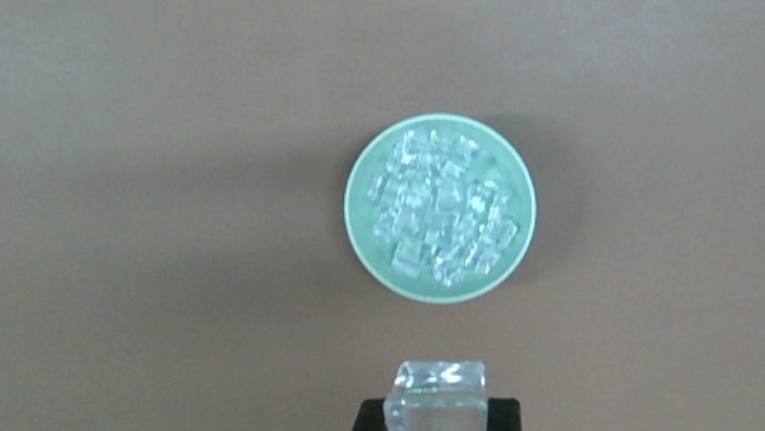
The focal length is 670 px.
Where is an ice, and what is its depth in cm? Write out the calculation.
Pixel: (435, 409)
Edges: (388, 429), (485, 429)
Size in the image = 485 − 388 = 97 px
Actual size ≈ 2.1 cm
Distance from the camera = focal length × actual size / size in the image = 670 × 2.1 / 97 = 14.5 cm
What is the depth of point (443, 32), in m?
0.500
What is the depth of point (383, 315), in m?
0.538
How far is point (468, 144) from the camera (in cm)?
49.4
